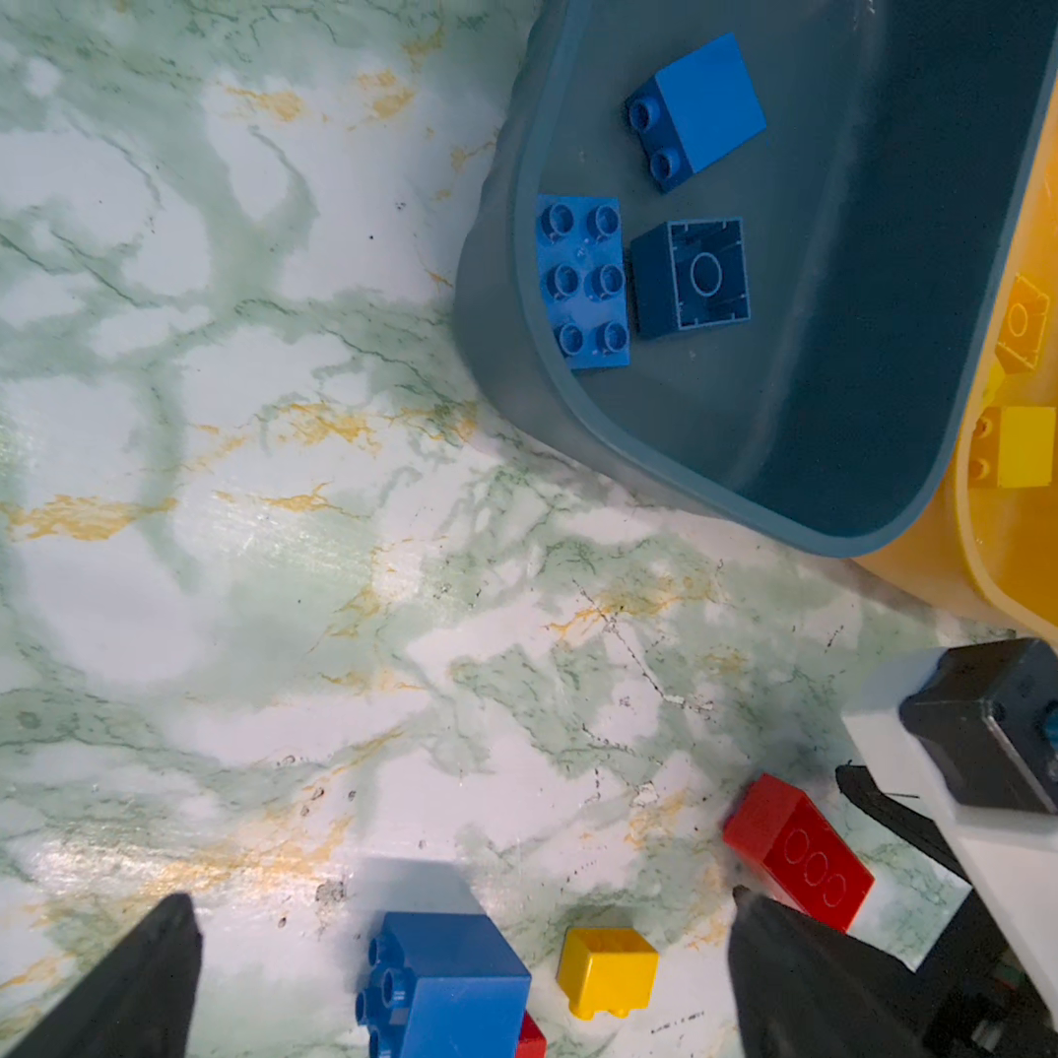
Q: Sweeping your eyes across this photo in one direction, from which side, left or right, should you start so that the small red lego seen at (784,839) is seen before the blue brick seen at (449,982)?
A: Right
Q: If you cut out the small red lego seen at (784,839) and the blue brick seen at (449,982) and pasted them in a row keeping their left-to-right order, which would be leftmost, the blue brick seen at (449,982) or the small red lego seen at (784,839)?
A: The blue brick
